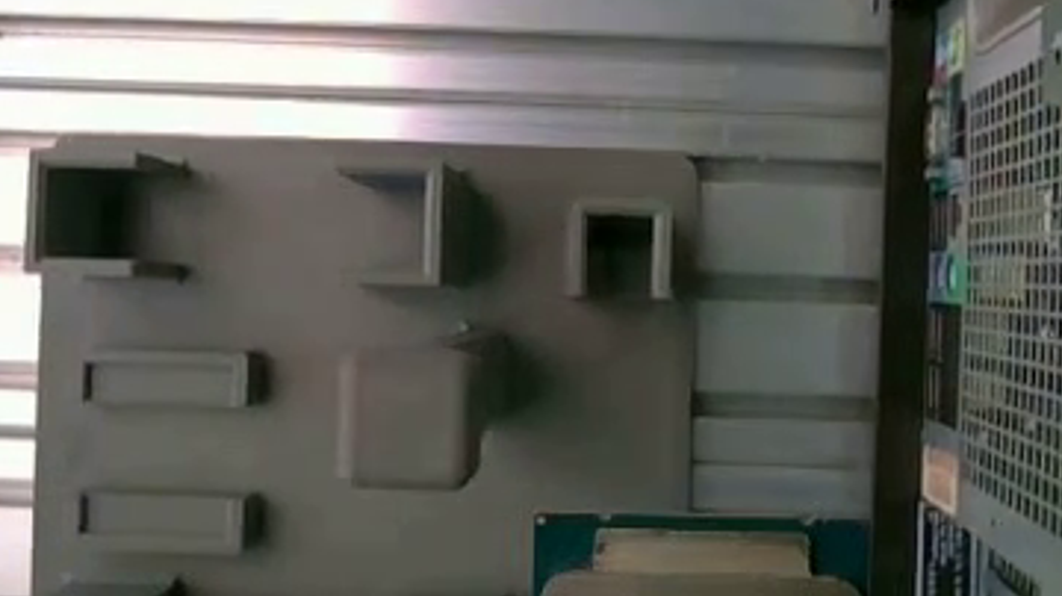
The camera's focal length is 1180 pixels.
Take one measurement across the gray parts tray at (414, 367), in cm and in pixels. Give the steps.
Actual size ~ 21.7 cm
Opposite edges: (39, 445), (688, 465)
Size in the image = sqrt((688 - 39)**2 + (465 - 445)**2) = 649 px
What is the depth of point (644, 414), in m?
0.39
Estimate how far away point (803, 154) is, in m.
0.40
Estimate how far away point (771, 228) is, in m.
0.40
